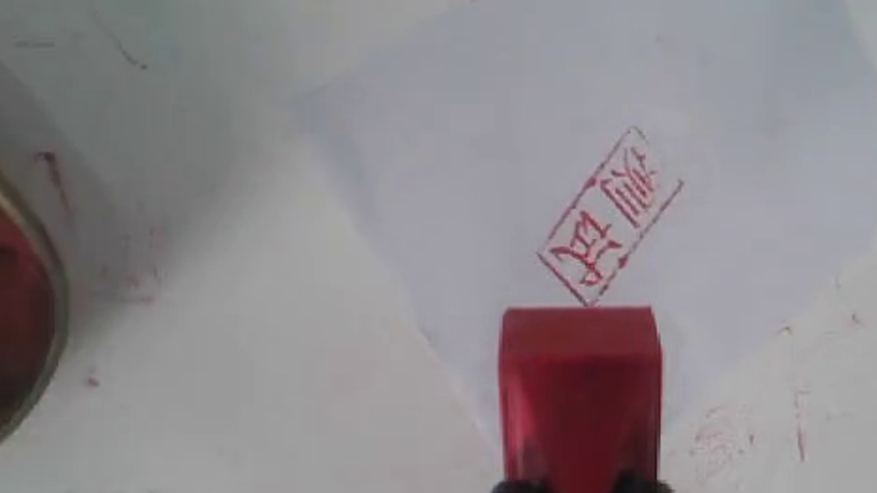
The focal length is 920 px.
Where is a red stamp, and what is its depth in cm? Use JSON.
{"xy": [621, 202], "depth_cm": 21.1}
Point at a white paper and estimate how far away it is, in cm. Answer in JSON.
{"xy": [685, 47], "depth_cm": 21.7}
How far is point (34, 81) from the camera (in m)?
0.152
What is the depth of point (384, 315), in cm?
18.5
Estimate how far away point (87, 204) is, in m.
0.158
